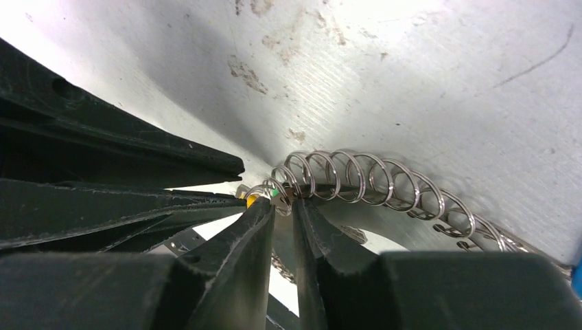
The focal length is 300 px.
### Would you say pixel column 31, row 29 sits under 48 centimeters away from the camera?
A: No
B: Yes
B

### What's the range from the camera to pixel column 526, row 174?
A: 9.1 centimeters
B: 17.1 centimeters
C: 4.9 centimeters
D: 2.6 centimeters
A

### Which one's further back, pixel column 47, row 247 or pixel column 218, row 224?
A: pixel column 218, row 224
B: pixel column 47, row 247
A

